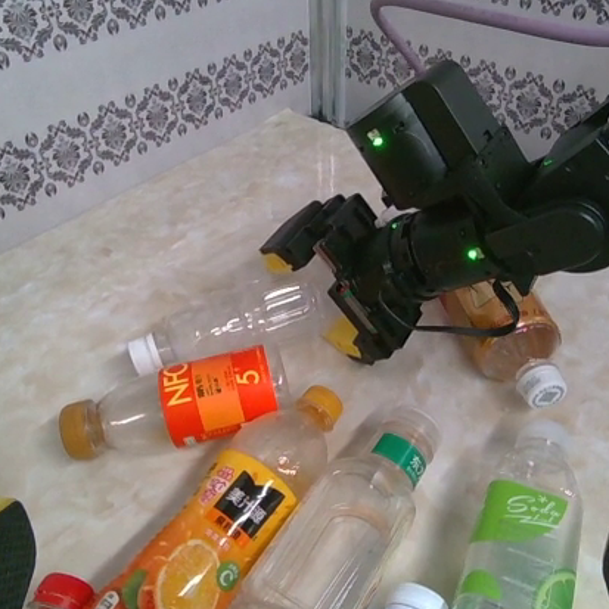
If the orange juice bottle seen at <199, 544> is the target, is a leftward correction in the camera view the wrong move? Answer in JSON. Answer: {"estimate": "no"}
With the camera held level facing south, which way from centre lies the orange-labelled bottle seen at <199, 397>, east or west? Answer in JSON. Answer: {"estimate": "east"}
Listing the orange juice bottle seen at <199, 544> and the green-labelled bottle seen at <515, 528> by position from left to right, someone accidentally reversed the order. Which ended up first, the green-labelled bottle seen at <515, 528> or the orange juice bottle seen at <199, 544>? Answer in JSON. Answer: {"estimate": "the green-labelled bottle"}
If the image were rotated 180 degrees, which side of the green-labelled bottle seen at <515, 528> would the orange-labelled bottle seen at <199, 397> be on, left or right? Answer in JSON. Answer: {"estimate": "right"}
